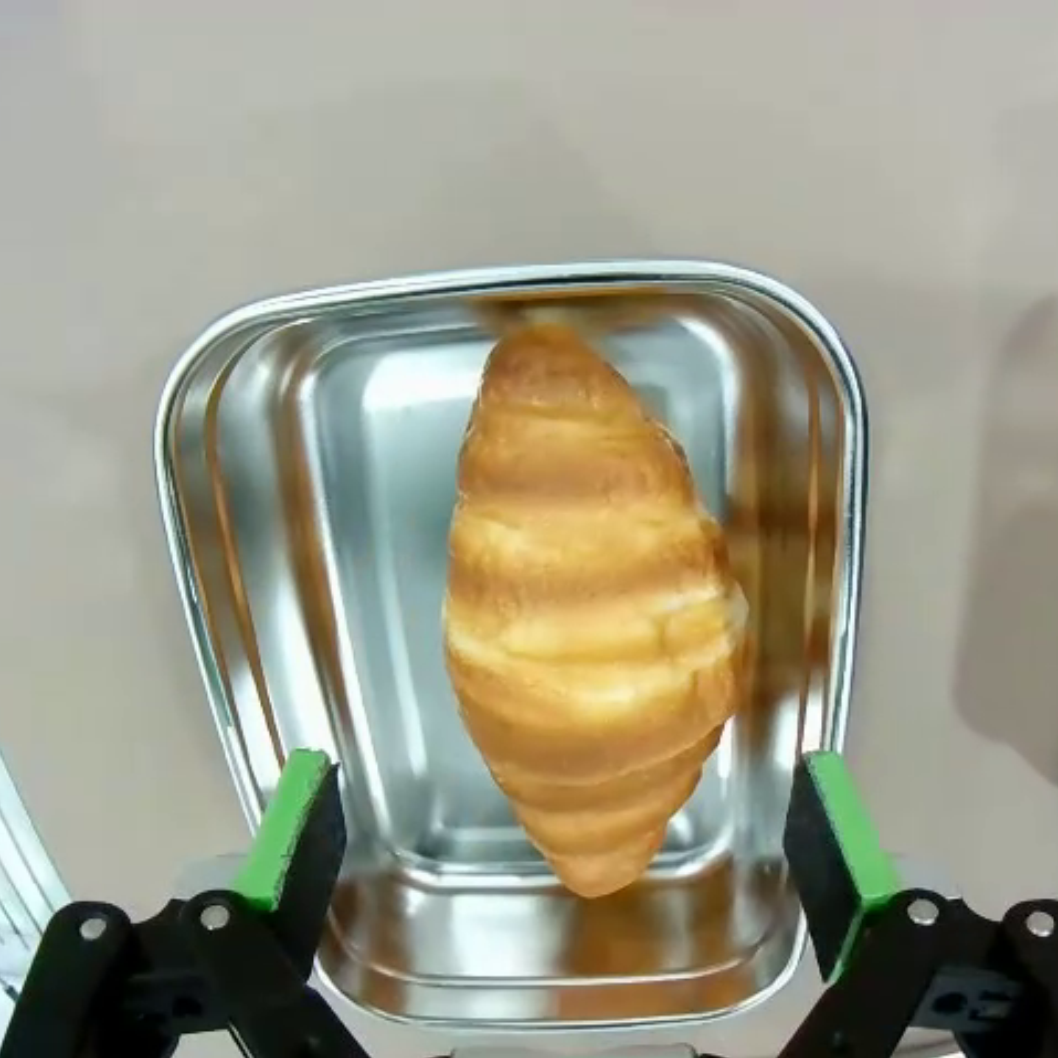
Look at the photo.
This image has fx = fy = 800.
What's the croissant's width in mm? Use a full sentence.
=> The span of the croissant from edge to edge is 64 mm.
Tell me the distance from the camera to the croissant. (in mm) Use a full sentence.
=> Seen from the camera, the croissant lies at a depth of 156 mm.
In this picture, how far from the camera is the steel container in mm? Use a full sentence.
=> In camera coordinates, the steel container has a depth of 150 mm.
